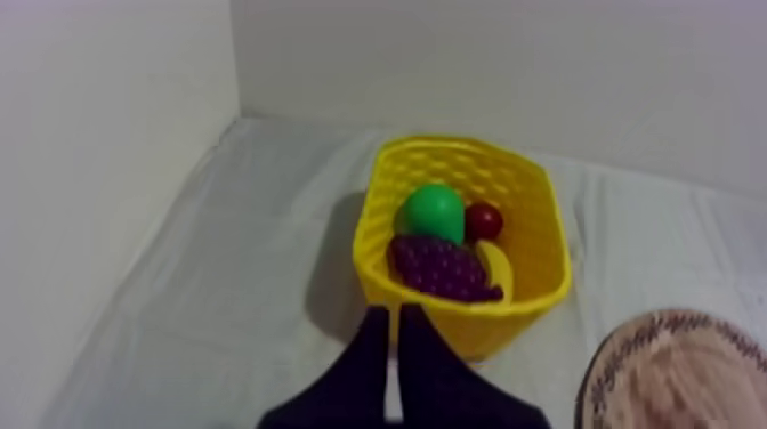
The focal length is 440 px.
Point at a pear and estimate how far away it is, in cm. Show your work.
Position in the image: (432, 213)
Opposite edges: (404, 204), (463, 217)
Apparent span = √((463 − 404)² + (217 − 204)²) = 60 px
True span ≈ 6.7 cm
Depth = focal length × true span / apparent span = 440 × 6.7 / 60 = 49.1 cm
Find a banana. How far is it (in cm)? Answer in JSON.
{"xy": [497, 265], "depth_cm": 47.0}
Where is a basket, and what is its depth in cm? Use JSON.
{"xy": [521, 321], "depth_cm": 36.0}
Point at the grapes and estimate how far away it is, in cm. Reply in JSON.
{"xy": [439, 268], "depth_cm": 40.9}
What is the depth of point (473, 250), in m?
0.488
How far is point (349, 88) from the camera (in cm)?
69.3
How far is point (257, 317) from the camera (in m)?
0.448
